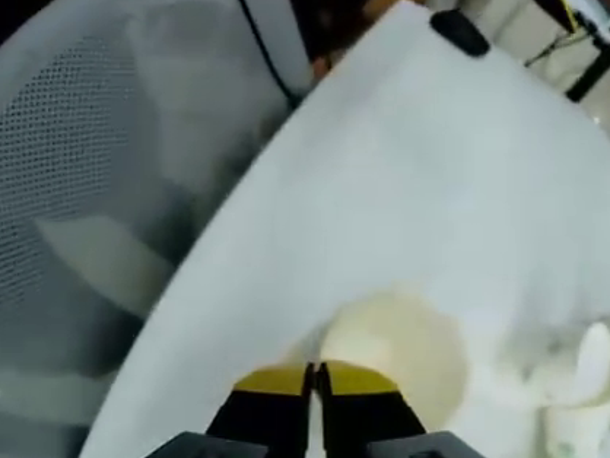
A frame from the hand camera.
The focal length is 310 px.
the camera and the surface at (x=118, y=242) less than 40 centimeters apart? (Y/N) Y
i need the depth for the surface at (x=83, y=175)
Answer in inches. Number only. 5.9
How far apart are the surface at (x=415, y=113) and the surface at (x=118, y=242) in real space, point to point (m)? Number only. 0.288
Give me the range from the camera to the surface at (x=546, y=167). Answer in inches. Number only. 11.1
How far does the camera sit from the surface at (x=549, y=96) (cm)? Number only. 34.5
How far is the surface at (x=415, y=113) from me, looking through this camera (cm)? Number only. 28.1
